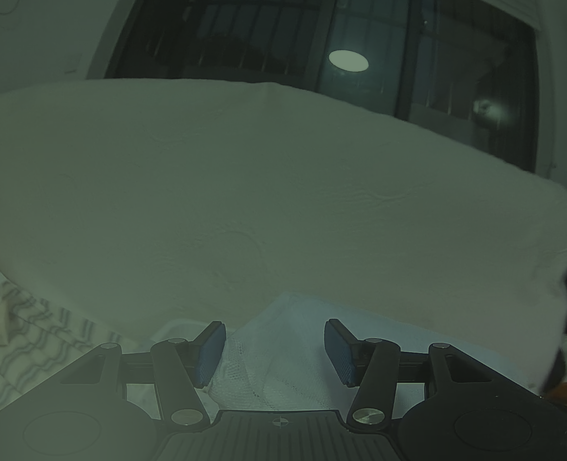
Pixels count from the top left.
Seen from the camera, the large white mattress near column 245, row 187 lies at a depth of 47.4 centimeters.
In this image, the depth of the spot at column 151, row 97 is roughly 52.8 centimeters.
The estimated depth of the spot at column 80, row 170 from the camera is 50.7 centimeters.
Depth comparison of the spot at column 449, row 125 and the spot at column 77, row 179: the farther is the spot at column 449, row 125.
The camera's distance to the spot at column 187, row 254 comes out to 46.6 centimeters.
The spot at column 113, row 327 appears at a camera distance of 47.1 centimeters.
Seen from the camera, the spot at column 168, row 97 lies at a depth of 52.6 centimeters.
